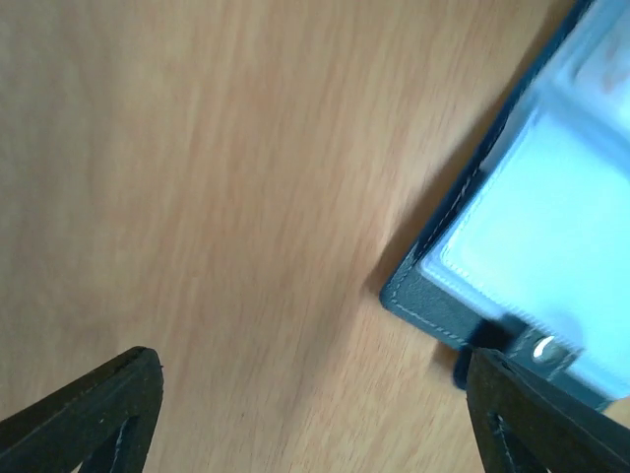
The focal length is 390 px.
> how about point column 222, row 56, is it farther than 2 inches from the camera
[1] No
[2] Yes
2
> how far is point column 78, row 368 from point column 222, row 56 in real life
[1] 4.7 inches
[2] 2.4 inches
1
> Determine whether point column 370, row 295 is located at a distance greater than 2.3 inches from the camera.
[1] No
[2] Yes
2
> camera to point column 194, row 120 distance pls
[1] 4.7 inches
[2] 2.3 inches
1
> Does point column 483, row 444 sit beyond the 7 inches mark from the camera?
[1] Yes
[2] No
2
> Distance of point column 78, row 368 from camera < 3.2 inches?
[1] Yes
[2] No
2
